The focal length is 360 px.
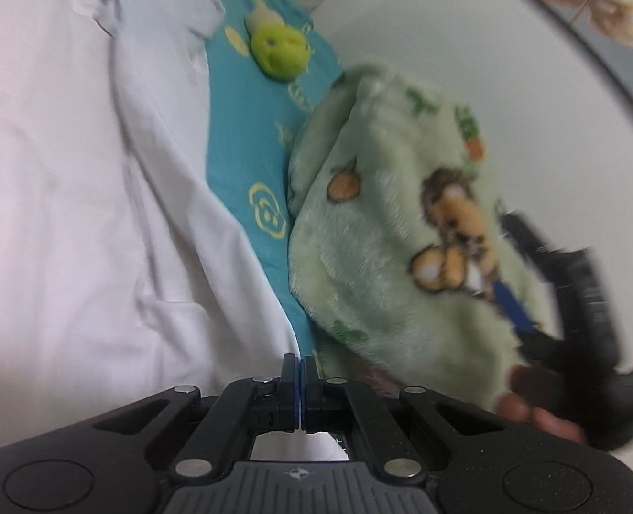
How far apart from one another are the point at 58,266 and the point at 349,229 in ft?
1.011

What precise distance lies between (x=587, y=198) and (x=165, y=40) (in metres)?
0.935

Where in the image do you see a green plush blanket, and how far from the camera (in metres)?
(382, 232), 0.387 metres

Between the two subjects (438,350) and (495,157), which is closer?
(438,350)

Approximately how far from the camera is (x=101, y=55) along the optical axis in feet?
0.856

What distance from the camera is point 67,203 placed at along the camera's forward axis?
0.196 m

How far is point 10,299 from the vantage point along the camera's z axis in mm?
144

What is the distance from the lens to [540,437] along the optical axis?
0.060 metres

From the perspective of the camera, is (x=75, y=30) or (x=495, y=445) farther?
(x=75, y=30)

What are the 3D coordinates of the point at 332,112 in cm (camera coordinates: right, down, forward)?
(2.5, -21.9, 50.9)

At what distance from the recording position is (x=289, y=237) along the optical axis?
1.433 ft

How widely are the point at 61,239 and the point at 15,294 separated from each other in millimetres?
51

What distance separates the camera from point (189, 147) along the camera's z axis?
307mm

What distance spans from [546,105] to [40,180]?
1088 mm

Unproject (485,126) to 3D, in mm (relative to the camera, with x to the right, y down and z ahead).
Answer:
(482, -375, 885)

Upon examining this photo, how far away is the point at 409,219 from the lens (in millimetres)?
371

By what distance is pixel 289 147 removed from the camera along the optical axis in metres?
0.558

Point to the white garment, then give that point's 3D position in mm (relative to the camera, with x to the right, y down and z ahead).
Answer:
(47, 213), at (-173, -31, 182)

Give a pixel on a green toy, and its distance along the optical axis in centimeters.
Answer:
[278, 49], 58.4 centimeters

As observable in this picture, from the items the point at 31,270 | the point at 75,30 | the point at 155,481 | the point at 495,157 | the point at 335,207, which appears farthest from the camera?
the point at 495,157
